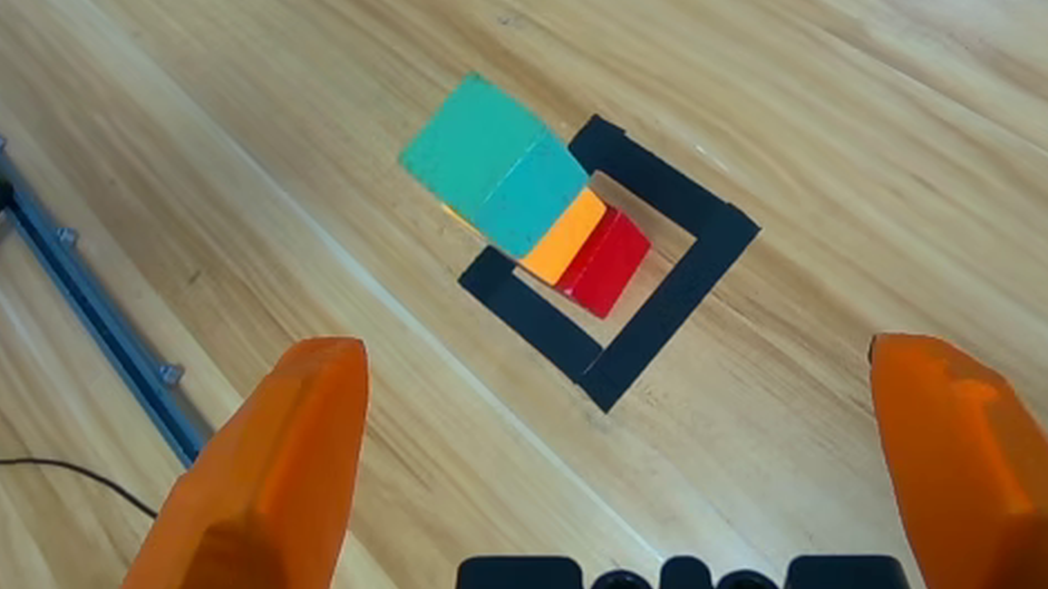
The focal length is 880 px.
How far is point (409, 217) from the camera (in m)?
0.44
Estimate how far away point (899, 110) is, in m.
0.36
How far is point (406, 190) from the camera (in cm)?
44.4
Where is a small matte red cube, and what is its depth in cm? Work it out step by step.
Position in the image: (594, 282)
Edges: (580, 302), (632, 224)
Span in the image = sqrt((632 - 580)^2 + (302 - 224)^2) = 94 px
Actual span: about 3.9 cm
Depth = focal length * actual span / span in the image = 880 * 3.9 / 94 = 36.5 cm
